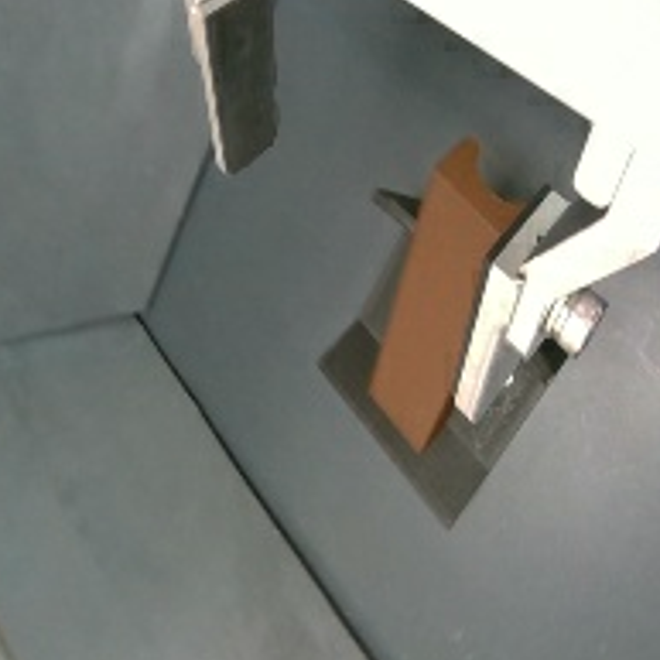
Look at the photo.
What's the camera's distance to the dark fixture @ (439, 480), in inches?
13.4 inches
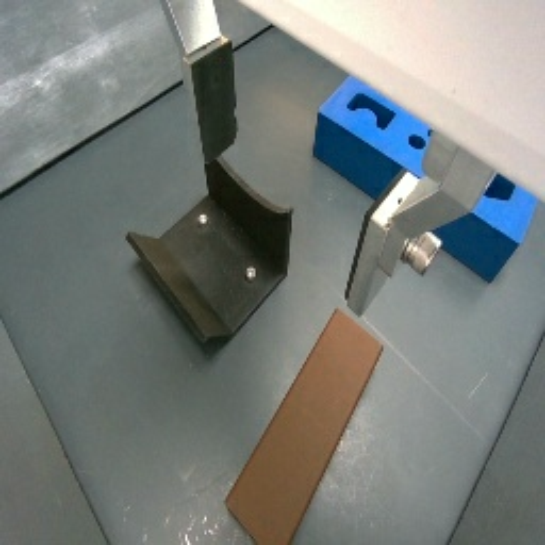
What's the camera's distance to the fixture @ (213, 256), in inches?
13.6 inches
